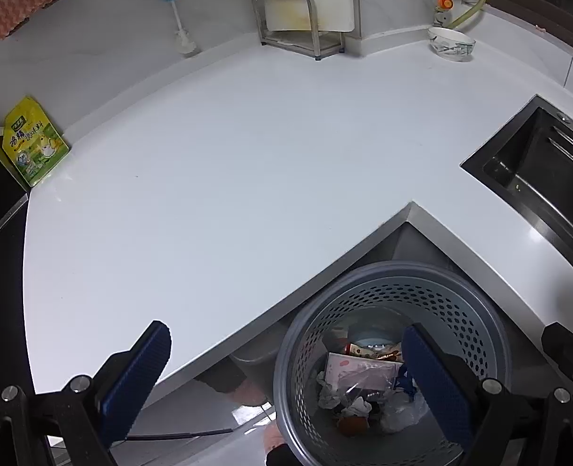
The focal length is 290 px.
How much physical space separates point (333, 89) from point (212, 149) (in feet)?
0.728

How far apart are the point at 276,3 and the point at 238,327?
0.651 meters

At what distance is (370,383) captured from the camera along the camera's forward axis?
41.6cm

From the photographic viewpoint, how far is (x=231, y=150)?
0.365m

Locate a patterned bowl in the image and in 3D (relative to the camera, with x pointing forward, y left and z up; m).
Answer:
[451,44], at (0.445, -0.350, 0.409)

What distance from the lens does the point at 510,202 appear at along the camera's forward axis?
10.23 inches

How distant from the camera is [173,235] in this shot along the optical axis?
11.65 inches

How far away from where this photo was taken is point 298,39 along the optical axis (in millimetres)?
553

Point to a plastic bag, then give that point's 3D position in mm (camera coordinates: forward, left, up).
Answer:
[362, 387], at (411, -125, -251)

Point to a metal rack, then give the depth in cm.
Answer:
[313, 23], 44.8 cm

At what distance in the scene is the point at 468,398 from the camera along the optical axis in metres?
0.060

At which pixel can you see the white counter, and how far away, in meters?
[216,191], 0.324 meters

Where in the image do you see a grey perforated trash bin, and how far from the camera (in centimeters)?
(466, 300), 28.0 centimeters

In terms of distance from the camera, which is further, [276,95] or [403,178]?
[276,95]

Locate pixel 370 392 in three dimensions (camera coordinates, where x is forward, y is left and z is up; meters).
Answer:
(0.409, -0.140, -0.261)

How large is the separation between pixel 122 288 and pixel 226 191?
15.8 cm

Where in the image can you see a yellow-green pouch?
[35, 141]

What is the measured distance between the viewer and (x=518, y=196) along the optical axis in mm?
492

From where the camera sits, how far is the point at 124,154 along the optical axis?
41.4cm

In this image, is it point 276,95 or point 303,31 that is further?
point 303,31

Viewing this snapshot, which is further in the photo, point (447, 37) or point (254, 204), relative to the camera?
point (447, 37)

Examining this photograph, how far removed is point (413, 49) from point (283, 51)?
0.307 metres

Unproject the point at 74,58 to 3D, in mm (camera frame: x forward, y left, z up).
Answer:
(392, 436, 365)
